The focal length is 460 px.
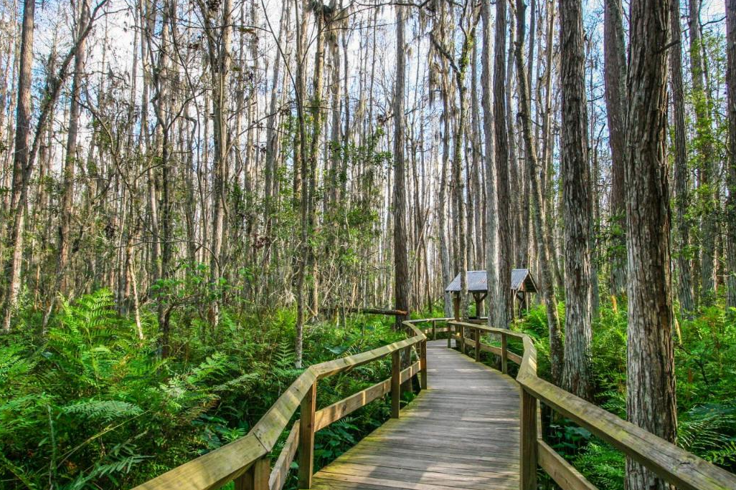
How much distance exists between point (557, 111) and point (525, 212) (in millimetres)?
8466

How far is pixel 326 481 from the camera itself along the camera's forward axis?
4052mm

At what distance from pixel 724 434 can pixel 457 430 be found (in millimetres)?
2836

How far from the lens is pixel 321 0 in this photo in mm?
8260

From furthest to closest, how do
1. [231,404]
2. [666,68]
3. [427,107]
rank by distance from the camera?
[427,107]
[231,404]
[666,68]

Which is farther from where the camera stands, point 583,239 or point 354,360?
point 583,239

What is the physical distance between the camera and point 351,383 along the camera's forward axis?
719cm

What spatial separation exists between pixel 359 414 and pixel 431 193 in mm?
37691

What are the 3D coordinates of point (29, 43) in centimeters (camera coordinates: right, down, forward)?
(-810, -481, 1101)

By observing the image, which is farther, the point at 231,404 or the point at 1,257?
the point at 1,257

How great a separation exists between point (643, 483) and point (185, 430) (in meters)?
3.90

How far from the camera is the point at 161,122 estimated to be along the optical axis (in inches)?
336

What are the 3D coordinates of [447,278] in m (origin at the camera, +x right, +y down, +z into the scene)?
(3.79, 1.60, 21.75)

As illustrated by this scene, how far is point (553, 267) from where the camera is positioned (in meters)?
18.7

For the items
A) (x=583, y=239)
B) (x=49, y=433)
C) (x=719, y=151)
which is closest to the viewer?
(x=49, y=433)

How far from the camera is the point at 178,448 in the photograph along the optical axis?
146 inches

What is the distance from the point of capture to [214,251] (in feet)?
30.5

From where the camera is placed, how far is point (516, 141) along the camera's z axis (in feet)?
103

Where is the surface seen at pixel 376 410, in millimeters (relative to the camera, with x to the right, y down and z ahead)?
(134, 2777, 7588)

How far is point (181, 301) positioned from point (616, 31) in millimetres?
9169

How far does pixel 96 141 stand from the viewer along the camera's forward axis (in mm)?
12481

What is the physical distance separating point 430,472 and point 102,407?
115 inches
